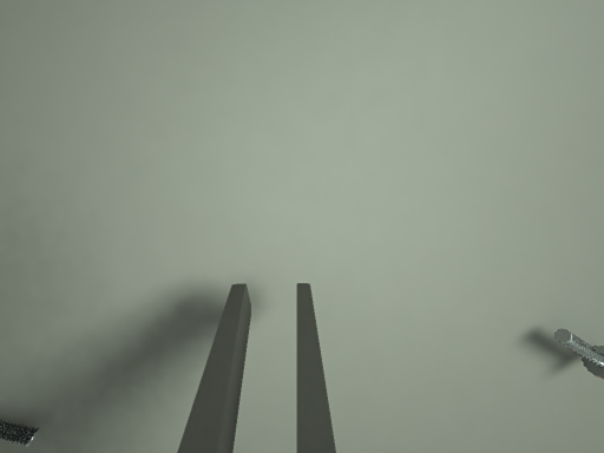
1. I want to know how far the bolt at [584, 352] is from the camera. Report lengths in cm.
15.7 cm from the camera.
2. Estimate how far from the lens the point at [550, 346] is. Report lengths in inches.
It's roughly 6.8 in from the lens.
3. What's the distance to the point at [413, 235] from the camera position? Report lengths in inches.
Looks like 4.8 in.
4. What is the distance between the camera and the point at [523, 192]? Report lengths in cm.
It's about 12.2 cm away.
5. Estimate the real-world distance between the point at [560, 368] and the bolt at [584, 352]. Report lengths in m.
The distance is about 0.039 m.
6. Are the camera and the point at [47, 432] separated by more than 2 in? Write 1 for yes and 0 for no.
1
